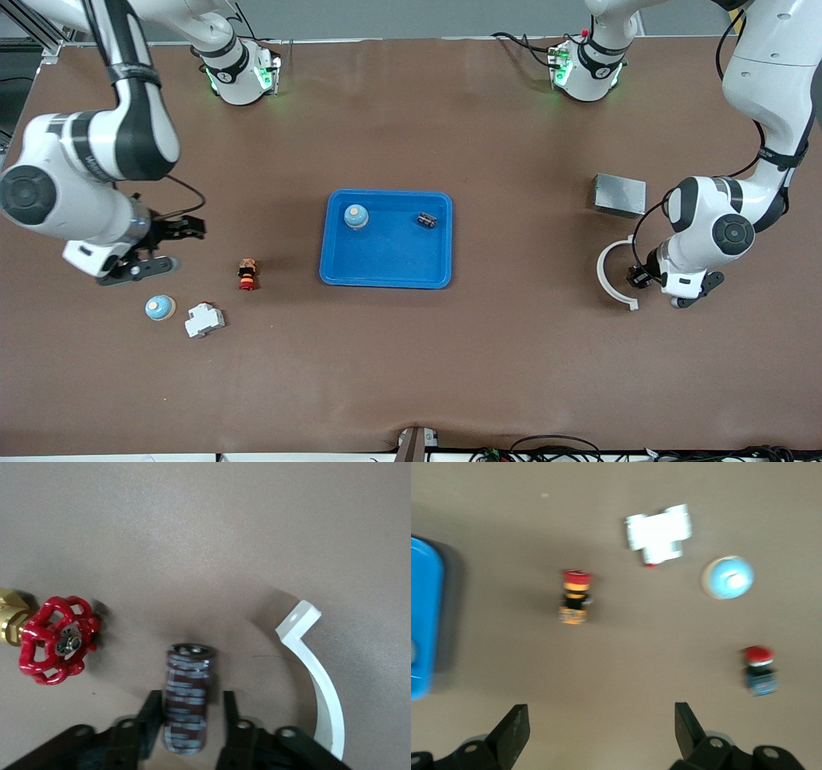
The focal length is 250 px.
Q1. Should the hand be moved left or right to match up with the red-capped blue button @ (x=759, y=670)?
A1. Right

Q2. Forward gap along the gripper's axis between gripper tips and the red-capped blue button @ (x=759, y=670)?
A2. 0.231m

